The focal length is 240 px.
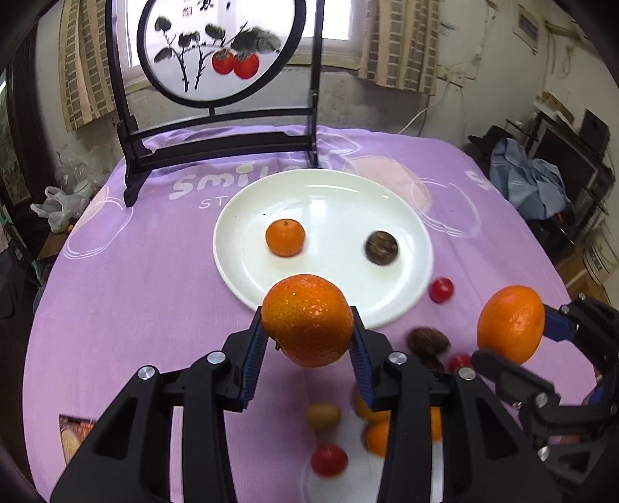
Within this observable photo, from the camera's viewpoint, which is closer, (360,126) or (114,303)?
(114,303)

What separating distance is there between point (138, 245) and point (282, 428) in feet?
0.951

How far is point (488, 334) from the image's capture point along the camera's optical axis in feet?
0.285

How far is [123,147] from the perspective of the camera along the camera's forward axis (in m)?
0.295

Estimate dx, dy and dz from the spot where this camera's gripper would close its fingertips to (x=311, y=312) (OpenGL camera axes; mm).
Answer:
(2, 13, 40)

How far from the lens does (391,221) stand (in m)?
0.311

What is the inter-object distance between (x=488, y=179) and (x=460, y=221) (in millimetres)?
800

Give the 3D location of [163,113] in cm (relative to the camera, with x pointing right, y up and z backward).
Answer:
(-62.1, 61.6, -76.4)

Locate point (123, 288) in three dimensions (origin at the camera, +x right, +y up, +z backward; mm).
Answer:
(-225, -42, -229)

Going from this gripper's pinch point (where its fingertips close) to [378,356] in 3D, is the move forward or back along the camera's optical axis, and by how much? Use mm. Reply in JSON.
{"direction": "back", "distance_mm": 48}

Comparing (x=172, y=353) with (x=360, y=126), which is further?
(x=360, y=126)

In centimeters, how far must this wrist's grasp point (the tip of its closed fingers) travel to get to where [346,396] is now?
10.9

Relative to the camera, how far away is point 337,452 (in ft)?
0.436

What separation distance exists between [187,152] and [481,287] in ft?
1.710

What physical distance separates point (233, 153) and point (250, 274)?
0.826 feet

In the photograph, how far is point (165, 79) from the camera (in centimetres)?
27.2

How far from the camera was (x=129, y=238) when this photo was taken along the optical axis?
0.919 feet

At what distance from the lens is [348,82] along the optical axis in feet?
2.625

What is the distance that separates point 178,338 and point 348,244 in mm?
221

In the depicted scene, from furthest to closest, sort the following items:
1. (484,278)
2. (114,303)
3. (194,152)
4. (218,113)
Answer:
(194,152) > (218,113) > (484,278) > (114,303)

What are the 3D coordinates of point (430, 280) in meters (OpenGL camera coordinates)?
(0.155, -0.032, -0.265)

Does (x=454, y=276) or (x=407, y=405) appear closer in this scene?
(x=407, y=405)

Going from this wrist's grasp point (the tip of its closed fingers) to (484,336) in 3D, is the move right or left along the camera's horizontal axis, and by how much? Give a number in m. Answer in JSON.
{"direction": "right", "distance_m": 0.090}

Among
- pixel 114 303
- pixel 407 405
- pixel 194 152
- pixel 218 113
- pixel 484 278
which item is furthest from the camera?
pixel 194 152

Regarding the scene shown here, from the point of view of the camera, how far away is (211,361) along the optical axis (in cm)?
7.4

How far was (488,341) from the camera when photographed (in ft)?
0.282

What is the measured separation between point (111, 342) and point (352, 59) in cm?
110.6
